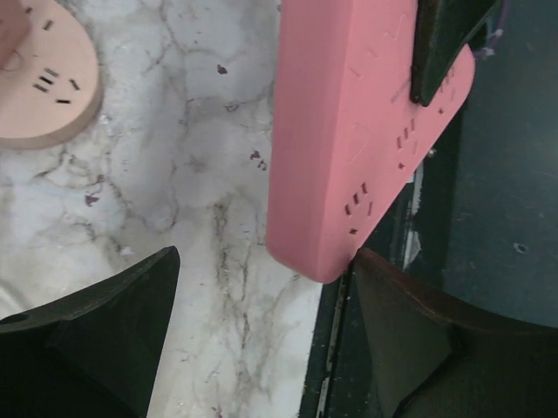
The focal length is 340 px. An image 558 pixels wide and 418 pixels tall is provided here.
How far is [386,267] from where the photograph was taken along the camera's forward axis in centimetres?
11.8

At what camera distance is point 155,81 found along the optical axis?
27.4 cm

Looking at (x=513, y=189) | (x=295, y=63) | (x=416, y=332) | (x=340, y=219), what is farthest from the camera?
(x=513, y=189)

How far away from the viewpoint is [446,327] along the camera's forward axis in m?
0.068

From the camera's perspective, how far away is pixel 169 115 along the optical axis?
27.7 centimetres

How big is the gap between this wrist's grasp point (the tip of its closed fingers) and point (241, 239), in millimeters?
151

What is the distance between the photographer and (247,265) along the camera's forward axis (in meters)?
0.298

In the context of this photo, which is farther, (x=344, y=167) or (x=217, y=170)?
(x=217, y=170)

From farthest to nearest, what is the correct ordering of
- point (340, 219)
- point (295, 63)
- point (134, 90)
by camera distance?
point (134, 90) → point (340, 219) → point (295, 63)

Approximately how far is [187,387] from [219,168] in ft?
0.595

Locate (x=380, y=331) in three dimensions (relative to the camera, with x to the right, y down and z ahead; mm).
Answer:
(33, 39, 112)

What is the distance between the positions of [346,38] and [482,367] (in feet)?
0.306

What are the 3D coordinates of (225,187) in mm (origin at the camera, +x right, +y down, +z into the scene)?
(-48, -22, 293)

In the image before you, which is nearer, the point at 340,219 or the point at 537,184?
the point at 340,219

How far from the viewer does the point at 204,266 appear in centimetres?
28.3

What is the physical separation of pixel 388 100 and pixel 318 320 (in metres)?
0.244

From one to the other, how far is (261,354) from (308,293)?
0.068 metres

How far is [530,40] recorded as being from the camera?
1.578 ft

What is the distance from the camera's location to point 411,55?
133mm

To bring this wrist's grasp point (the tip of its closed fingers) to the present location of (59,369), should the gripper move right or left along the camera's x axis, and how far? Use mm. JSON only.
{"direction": "left", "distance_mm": 39}

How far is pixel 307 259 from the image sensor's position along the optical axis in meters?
0.138

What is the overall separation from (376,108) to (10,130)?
220mm

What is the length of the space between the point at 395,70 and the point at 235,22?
8.99 inches

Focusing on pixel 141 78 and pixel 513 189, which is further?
pixel 513 189

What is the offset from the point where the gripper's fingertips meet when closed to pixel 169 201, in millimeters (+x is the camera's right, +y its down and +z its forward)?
(-83, -28, 125)

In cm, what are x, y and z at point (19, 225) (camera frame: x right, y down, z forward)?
(-18.1, 0.9, 23.3)

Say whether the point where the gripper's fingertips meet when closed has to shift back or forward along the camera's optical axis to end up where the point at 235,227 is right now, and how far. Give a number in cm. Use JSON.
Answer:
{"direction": "forward", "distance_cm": 14.6}
